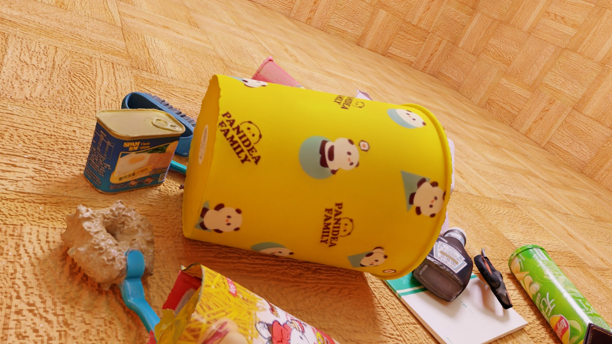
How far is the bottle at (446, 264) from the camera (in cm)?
67.8
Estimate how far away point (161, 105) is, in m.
0.615
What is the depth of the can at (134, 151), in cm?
52.8
